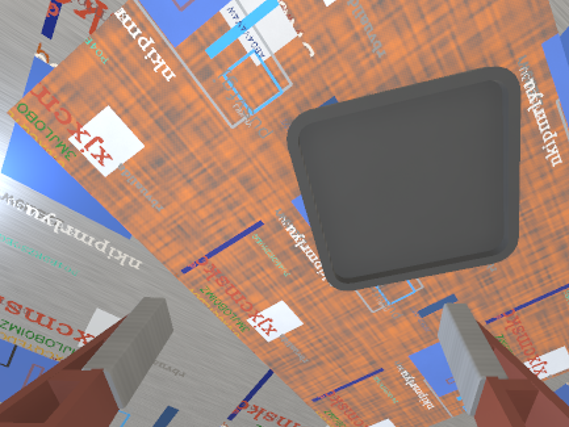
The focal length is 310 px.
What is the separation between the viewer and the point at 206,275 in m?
0.287

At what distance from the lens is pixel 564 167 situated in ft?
0.673

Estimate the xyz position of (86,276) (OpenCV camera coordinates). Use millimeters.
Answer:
(-169, 55, 304)

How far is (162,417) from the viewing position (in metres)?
0.375

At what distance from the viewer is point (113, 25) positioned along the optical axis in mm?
216

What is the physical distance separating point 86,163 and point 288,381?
0.272 metres

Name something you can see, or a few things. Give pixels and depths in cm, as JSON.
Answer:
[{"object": "tray", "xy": [413, 178], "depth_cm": 22.3}]

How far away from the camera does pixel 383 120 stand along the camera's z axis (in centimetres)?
21.0

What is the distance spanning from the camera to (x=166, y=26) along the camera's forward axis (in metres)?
0.211

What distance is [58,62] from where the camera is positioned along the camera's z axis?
0.757 ft

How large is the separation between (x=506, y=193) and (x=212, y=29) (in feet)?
0.771

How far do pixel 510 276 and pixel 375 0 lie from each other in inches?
9.60

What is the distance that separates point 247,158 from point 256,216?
0.047m

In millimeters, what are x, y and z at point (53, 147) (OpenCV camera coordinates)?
(-164, -48, 256)

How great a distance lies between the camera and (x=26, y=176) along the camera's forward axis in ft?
0.885
